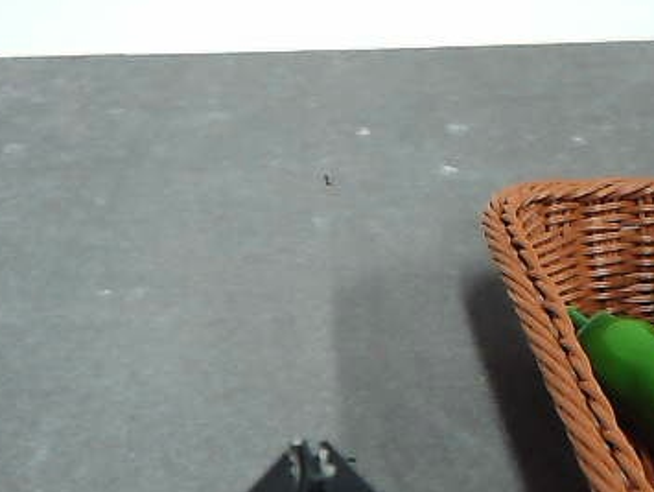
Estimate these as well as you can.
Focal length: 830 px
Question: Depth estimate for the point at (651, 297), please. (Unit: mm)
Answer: It's 368 mm away.

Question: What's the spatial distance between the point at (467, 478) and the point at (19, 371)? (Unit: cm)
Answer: ~19.2 cm

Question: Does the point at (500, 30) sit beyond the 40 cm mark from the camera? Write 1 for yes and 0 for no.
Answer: 1

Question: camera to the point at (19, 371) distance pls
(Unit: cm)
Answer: 35.1 cm from the camera.

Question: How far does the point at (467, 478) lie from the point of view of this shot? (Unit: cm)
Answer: Close to 29.6 cm.

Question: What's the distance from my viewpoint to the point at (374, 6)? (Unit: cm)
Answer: 75.7 cm from the camera.

